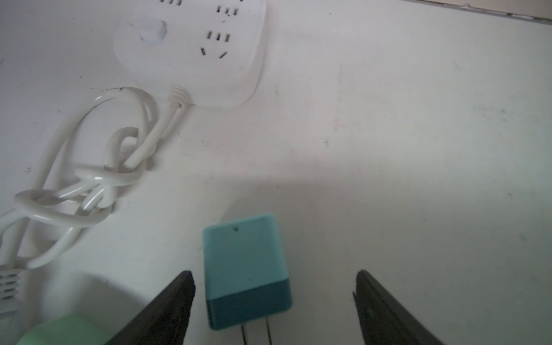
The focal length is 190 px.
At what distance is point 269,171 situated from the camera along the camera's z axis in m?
0.14

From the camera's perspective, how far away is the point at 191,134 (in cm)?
14.4

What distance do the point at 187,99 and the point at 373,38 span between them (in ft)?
0.58

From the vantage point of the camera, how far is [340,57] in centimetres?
17.6

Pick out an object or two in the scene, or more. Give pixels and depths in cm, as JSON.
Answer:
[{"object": "white square socket block", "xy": [191, 54], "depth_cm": 13.0}, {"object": "two-tone teal plastic plug", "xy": [246, 269], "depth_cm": 9.4}, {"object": "white table", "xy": [418, 149], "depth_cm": 15.2}]

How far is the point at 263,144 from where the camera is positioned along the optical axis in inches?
5.70

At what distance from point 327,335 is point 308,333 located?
11mm

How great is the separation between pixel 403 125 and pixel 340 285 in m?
0.13

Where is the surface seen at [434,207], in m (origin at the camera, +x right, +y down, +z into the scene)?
(0.114, 0.026, 0.138)

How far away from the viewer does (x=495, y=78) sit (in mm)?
180

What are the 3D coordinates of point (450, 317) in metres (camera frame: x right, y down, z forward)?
(0.107, 0.084, 0.118)

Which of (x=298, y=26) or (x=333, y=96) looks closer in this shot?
(x=333, y=96)

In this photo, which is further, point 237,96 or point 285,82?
point 285,82

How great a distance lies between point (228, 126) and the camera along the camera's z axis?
5.82 inches

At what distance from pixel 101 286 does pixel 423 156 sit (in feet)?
0.76

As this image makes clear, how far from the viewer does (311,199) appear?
0.14 metres

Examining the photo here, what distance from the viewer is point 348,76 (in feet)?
0.56
